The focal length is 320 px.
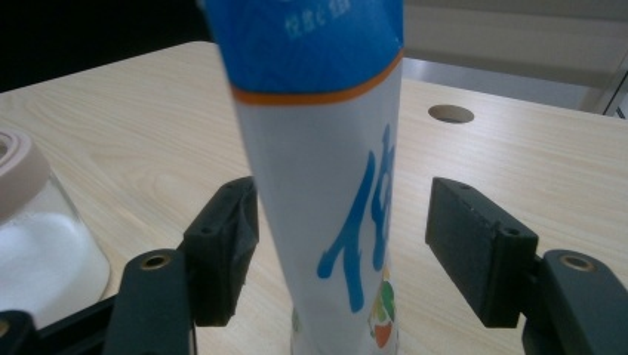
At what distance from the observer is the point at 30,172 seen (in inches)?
5.48

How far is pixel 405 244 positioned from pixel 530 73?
1.099m

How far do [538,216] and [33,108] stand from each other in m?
0.567

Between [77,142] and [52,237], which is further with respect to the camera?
[77,142]

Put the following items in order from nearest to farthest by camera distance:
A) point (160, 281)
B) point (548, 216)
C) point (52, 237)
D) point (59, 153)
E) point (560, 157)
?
point (160, 281) < point (52, 237) < point (548, 216) < point (560, 157) < point (59, 153)

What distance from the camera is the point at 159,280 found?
0.061 meters

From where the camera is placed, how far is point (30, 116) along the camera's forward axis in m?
0.396

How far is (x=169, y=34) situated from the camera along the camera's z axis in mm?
944

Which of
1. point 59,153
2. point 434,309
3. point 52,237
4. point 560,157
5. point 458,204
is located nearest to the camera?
point 458,204

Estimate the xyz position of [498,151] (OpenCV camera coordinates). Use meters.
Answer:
(0.169, -0.024, 0.292)

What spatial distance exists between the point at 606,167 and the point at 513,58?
36.75 inches

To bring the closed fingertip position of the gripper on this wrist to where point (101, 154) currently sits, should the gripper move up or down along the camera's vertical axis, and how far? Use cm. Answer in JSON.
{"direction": "up", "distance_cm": 2.9}

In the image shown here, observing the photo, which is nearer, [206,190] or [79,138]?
[206,190]

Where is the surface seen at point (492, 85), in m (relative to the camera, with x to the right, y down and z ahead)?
(0.616, -0.318, 1.101)

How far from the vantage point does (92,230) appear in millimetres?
233

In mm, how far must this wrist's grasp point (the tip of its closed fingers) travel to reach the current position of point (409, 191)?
156

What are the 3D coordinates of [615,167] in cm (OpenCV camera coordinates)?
(25.3, -0.8, 26.8)

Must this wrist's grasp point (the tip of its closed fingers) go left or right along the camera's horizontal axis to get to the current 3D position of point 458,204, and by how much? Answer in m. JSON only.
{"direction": "right", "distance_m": 0.030}

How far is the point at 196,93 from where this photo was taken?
43.4 centimetres

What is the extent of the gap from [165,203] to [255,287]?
115 mm

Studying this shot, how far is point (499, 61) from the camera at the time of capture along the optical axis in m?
1.050

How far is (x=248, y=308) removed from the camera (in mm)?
178

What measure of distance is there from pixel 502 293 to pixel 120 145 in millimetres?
359

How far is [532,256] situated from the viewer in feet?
0.229

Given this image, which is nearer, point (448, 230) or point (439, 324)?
point (448, 230)

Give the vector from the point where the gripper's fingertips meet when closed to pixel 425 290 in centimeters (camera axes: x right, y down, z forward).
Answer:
(5.5, 5.8, 7.0)

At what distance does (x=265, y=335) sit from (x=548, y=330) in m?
0.133
